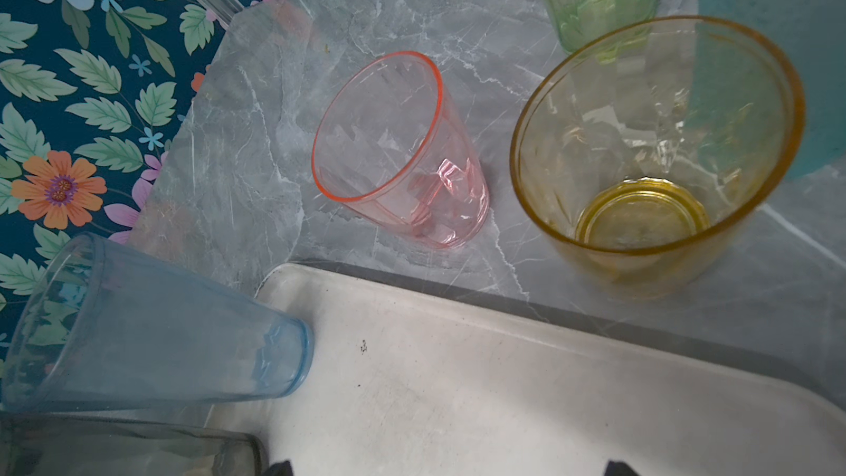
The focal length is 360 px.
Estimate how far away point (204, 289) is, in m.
0.215
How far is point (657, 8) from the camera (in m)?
0.229
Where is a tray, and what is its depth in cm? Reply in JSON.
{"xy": [451, 428], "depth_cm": 20.7}
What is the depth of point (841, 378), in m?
0.141
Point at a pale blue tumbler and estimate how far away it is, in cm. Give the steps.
Position in the image: (131, 333)
Endpoints: (157, 259), (157, 406)
Apparent size = 406 - 259 = 147 px
Actual size: about 7.7 cm
Depth = focal length * actual size / apparent size = 360 * 7.7 / 147 = 18.9 cm
